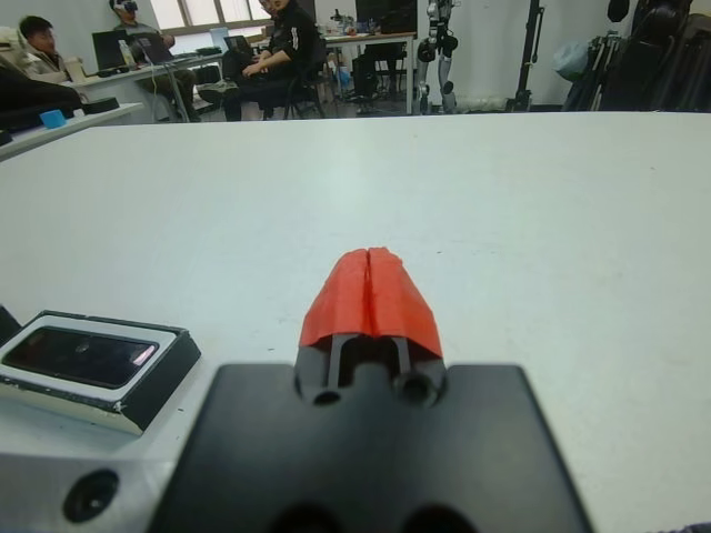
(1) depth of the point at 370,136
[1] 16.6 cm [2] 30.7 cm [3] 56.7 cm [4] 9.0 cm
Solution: 3
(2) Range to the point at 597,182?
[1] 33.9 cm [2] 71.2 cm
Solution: 1
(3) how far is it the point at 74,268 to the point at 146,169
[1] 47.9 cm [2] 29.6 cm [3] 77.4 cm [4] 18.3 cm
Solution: 2
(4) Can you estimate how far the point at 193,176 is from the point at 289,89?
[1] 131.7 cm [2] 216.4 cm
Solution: 2
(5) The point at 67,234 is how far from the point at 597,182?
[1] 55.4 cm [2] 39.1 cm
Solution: 1
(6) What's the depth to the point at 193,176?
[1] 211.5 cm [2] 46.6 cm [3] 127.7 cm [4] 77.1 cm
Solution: 2
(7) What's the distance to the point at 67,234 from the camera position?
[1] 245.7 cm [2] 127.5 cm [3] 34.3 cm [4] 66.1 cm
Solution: 3
